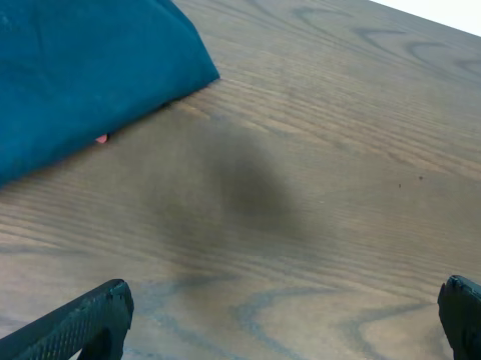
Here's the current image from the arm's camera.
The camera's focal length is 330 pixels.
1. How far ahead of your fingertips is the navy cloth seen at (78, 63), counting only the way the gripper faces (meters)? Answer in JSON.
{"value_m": 0.25}
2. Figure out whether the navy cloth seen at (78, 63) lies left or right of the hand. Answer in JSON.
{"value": "left"}
